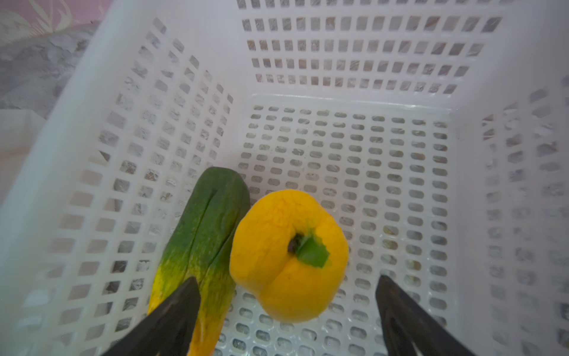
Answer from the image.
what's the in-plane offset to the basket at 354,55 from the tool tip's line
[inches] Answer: right 2.1 inches / up 3.7 inches
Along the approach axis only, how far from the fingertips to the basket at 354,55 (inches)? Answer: ~4.3 inches
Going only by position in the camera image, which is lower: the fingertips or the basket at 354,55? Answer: the fingertips
